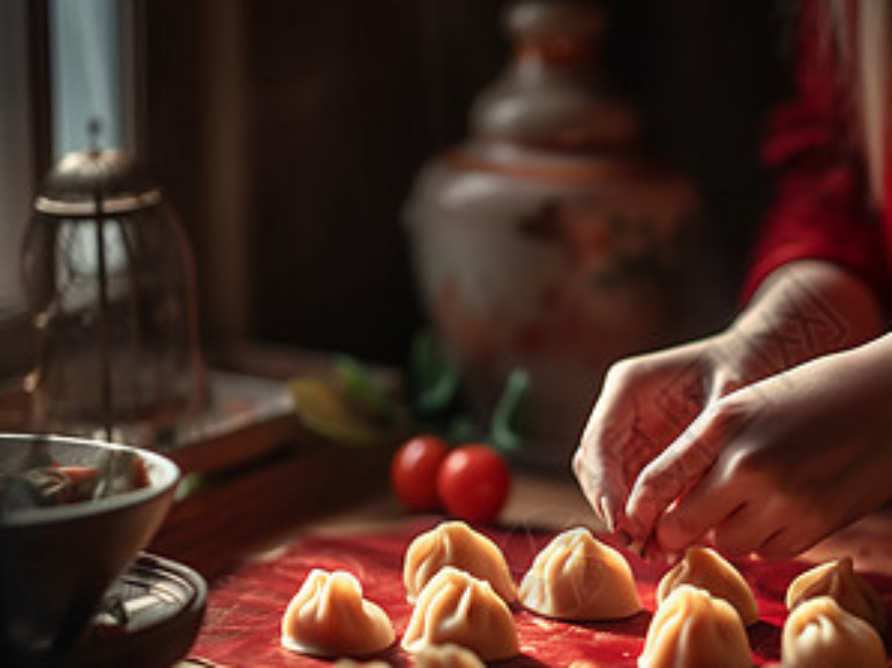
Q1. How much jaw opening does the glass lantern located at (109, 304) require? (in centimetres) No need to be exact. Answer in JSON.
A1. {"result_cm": 9}

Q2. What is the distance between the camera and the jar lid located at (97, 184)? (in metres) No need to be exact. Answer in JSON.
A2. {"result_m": 1.30}

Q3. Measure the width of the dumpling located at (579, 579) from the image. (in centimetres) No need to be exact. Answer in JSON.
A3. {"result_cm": 5}

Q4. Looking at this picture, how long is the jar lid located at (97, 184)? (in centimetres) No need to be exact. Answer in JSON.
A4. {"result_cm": 6}

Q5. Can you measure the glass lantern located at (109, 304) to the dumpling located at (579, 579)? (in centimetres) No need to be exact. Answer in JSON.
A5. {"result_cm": 34}

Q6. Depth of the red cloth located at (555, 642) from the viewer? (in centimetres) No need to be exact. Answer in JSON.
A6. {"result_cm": 114}

